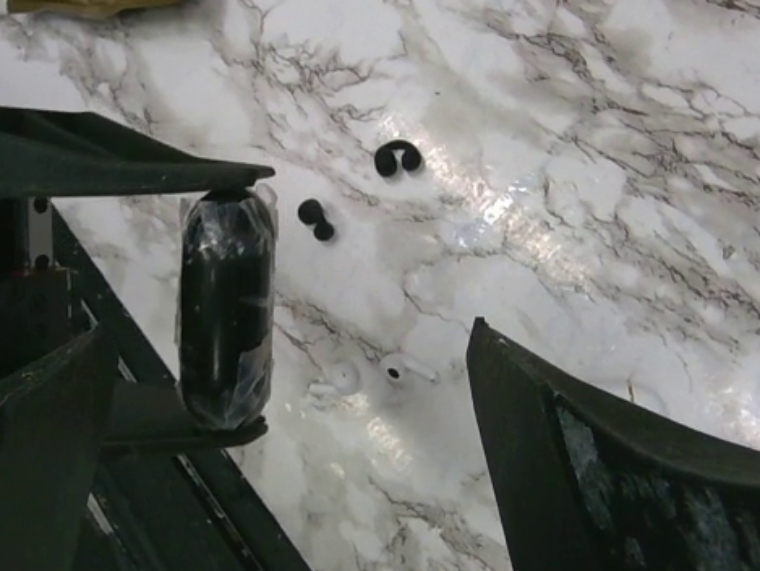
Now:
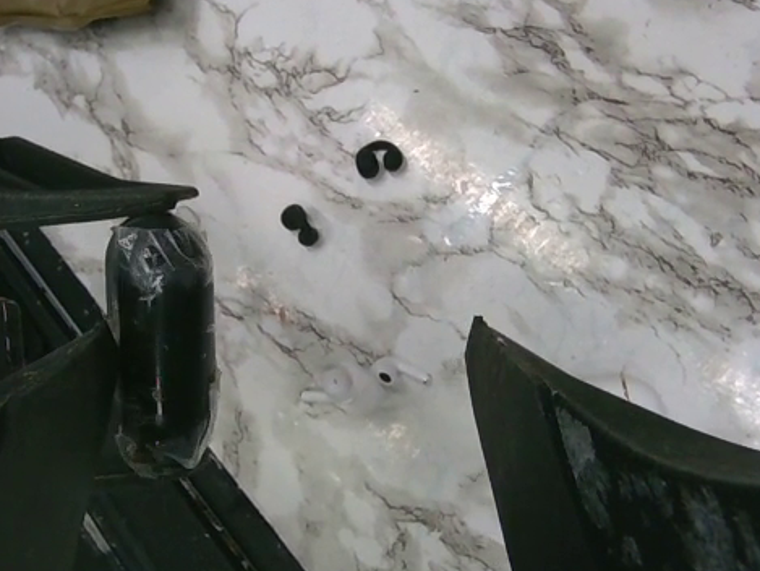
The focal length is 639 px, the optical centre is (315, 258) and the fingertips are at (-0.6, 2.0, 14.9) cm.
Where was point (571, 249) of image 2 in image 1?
[583, 255]
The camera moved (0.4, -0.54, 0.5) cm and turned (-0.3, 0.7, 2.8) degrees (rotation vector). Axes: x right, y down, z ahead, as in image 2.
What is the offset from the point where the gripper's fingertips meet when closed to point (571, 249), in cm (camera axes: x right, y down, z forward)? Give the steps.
Match in image 1: (583, 255)
Lens distortion: small
Corrected for the turn = (583, 255) rotated by (0.3, -0.7, -2.8) degrees = (573, 239)
Parallax in y = 239 − 249 = -10 px
Pixels from centre = 239 − 258 = -19 px
Depth = (focal length × move down − pixels from centre × move ahead) ÷ parallax = (639 × (-0.54) − (-19) × 0.5) ÷ (-10) = (-345.06 − (-9.5)) ÷ (-10) = -335.56 ÷ (-10) = 33.6 cm
Right of the camera = (x − centre x) × depth ÷ focal length = (571 − 315) × 33.6 ÷ 639 = 13.5 cm
Down from the camera = (y − centre y) × depth ÷ focal length = (249 − 258) × 33.6 ÷ 639 = -0.5 cm
From the fingertips = (right, down, depth) − fingertips = (13.5, -0.5, 33.6) − (-0.6, 2.0, 14.9) = (14.1, -2.5, 18.7) cm
Between the fingers? no
